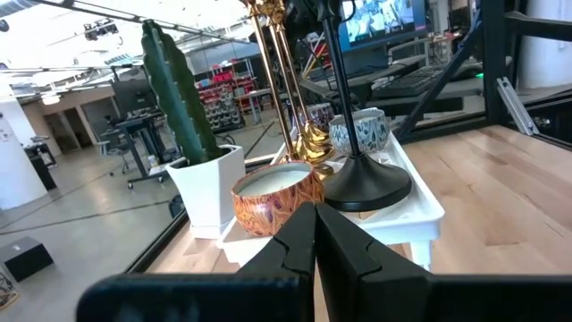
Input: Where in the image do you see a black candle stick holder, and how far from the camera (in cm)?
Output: (365, 183), 21.1 centimeters
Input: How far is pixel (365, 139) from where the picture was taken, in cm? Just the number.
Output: 28.7
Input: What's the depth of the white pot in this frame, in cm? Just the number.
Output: 48.8
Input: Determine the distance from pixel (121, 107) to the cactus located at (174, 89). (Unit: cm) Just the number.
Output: 363.3
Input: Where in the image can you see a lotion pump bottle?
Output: Not visible
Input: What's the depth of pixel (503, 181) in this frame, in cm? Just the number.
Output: 42.6
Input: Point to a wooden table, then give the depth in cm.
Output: (509, 188), 40.6 centimeters
